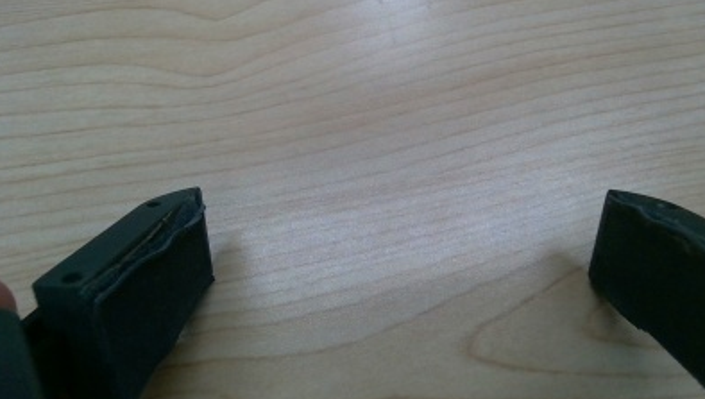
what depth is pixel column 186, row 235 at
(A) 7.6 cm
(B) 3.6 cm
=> (A)
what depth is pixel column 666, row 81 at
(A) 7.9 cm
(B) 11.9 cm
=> (B)
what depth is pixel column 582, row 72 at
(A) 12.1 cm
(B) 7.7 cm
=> (A)
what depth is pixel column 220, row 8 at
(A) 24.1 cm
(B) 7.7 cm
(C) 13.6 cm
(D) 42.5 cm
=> (C)
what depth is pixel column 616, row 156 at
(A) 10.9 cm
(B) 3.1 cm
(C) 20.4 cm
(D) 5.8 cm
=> (A)
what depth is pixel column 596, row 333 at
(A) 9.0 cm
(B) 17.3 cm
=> (A)
